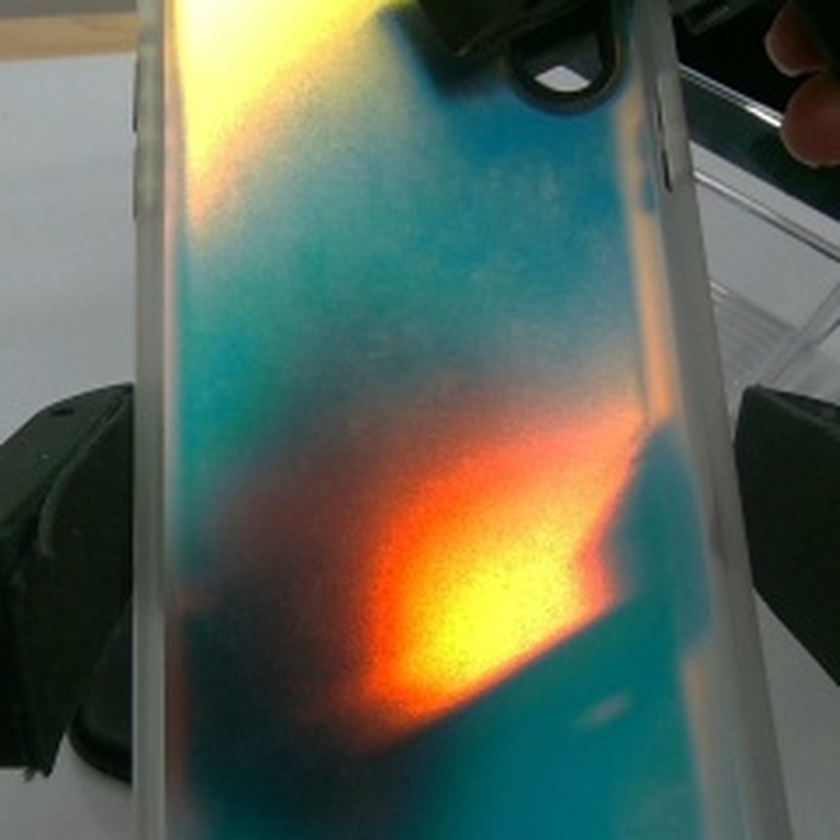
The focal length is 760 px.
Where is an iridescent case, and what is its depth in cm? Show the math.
Location: (446, 649)
Opposite edges: (138, 420), (726, 420)
Span in pixels = 726 - 138 = 588 px
True span ≈ 6.9 cm
Depth = focal length × true span / span in pixels = 760 × 6.9 / 588 = 8.9 cm
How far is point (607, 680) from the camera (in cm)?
8.1
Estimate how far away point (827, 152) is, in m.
0.157
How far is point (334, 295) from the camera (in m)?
0.093
